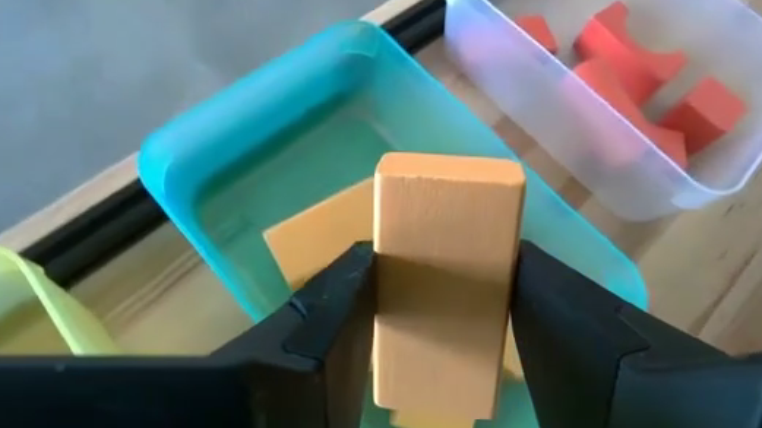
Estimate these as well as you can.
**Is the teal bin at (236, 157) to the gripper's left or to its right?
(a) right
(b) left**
(b) left

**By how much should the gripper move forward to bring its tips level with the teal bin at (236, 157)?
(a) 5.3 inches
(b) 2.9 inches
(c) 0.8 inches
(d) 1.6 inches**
(a) 5.3 inches

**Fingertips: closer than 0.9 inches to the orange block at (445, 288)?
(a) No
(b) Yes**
(b) Yes

